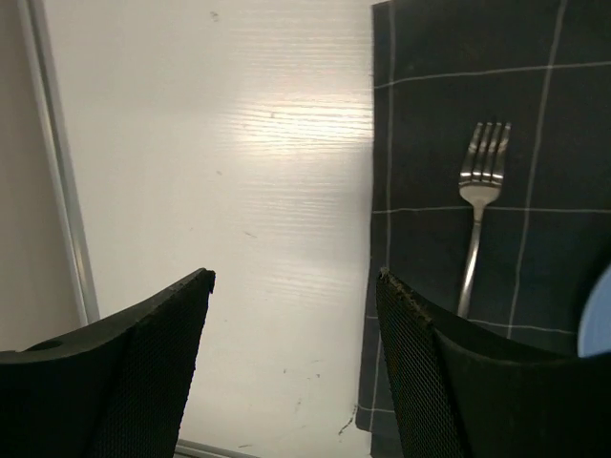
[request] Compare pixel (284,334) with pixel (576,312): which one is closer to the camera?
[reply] pixel (576,312)
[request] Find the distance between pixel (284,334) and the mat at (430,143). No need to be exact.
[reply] 202 mm
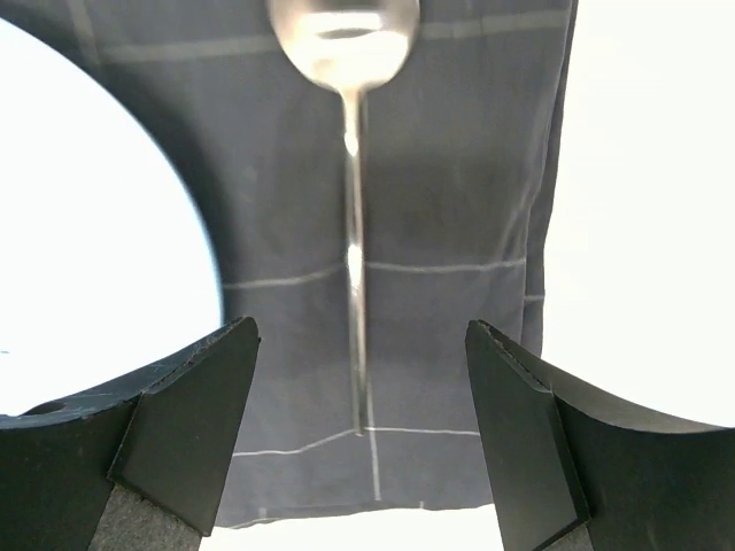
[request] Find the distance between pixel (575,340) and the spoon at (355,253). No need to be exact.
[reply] 115 mm
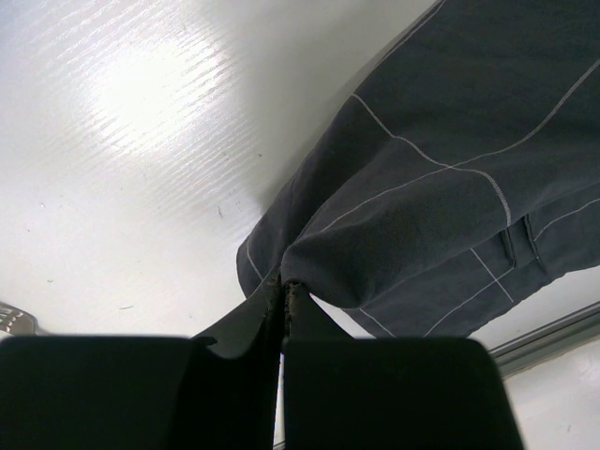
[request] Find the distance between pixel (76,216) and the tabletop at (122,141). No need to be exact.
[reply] 66 mm
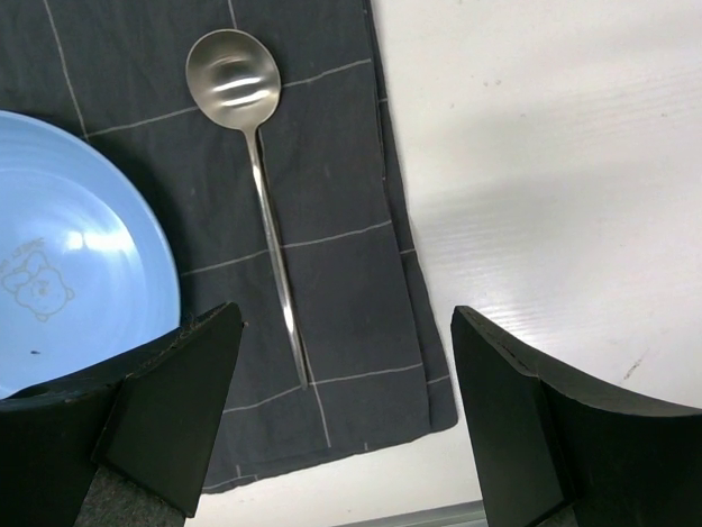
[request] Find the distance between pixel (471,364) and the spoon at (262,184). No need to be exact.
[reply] 175 mm
